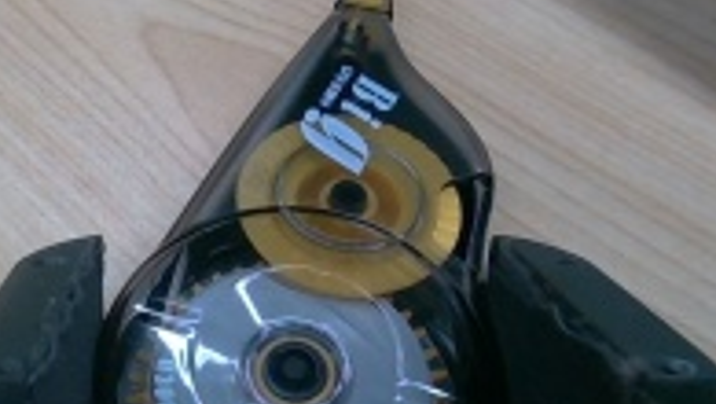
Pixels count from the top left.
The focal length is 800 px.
Depth of pixel (457, 31) from the viewer, in metres? Use a full sentence.
The range from the camera to pixel (457, 31) is 0.150m.
Depth of the correction tape dispenser at (310, 380) from the viewer, in metres? Use a full sentence.
The range from the camera to the correction tape dispenser at (310, 380) is 0.082m.
Depth of pixel (574, 229) from the viewer, in metres? Use a full sentence.
The range from the camera to pixel (574, 229) is 0.128m.
Depth of pixel (706, 145) from the viewer, in metres? Use a full sentence.
The range from the camera to pixel (706, 145) is 0.140m.
Depth of pixel (27, 391) from the viewer, in metres? Use a full sentence.
The range from the camera to pixel (27, 391) is 0.061m.
Depth of pixel (27, 211) from the viewer, in metres? Use a full sentence.
The range from the camera to pixel (27, 211) is 0.120m.
Does pixel (670, 383) appear closer to the camera than pixel (218, 1) in this picture?
Yes.
